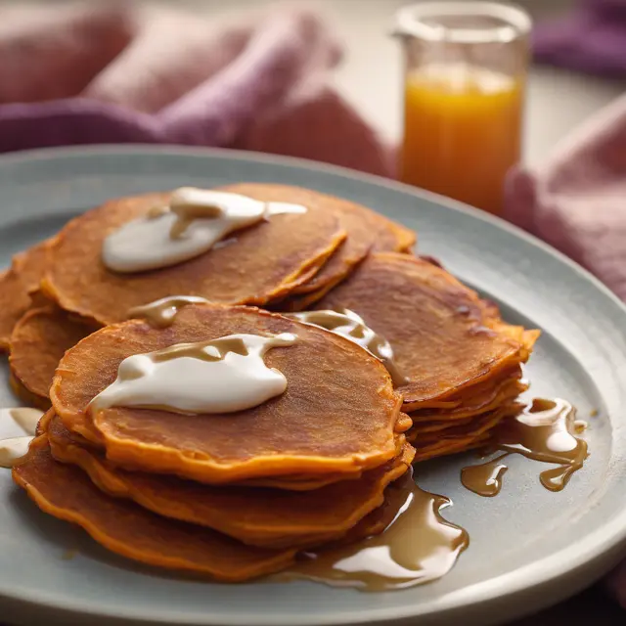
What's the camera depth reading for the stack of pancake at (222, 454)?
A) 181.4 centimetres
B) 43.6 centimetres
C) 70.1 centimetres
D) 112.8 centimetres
B)
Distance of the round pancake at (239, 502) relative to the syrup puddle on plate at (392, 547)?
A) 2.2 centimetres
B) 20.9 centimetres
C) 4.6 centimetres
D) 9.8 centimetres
C)
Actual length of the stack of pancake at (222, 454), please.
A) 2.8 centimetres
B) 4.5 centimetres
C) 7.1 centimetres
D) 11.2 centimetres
D)
